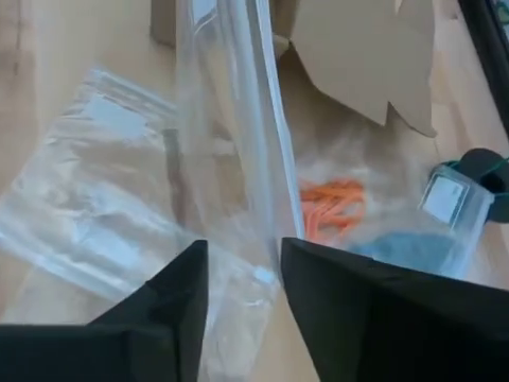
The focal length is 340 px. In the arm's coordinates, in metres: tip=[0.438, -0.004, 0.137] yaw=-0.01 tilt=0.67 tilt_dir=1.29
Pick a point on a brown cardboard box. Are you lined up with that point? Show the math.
Brown cardboard box: pixel (361, 40)
Going straight down, the gripper lands at: (186, 272)
Gap right in the image ≈ 0.133 m
Gap up in the image ≈ 0.186 m
Image right, in the arm's axes = (cos(yaw), sin(yaw)) = (cos(-0.01), sin(-0.01)) = (1.000, -0.010)
Image up, in the arm's axes = (-sin(yaw), cos(yaw)) = (0.010, 1.000)
Move = gap right × image right + gap up × image up = 0.133 × (1.000, -0.010) + 0.186 × (0.010, 1.000) = (0.135, 0.185) m
Goal = tip + move = (0.438, -0.004) + (0.135, 0.185) = (0.573, 0.181) m
Length of the move = √(0.135² + 0.185²) = 0.229 m
Lined up (within 0.02 m)? 0.229 ≥ 0.02, so no
